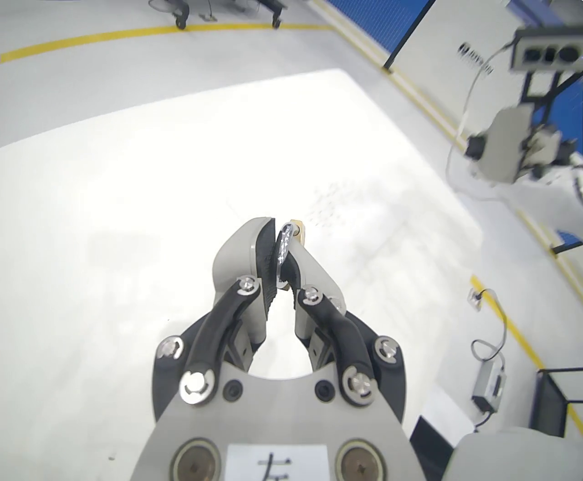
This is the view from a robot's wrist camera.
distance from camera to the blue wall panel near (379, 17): 2236 mm
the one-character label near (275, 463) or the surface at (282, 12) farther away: the surface at (282, 12)
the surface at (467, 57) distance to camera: 1926 mm
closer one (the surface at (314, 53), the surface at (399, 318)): the surface at (399, 318)
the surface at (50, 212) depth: 216 mm
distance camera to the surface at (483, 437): 323 mm
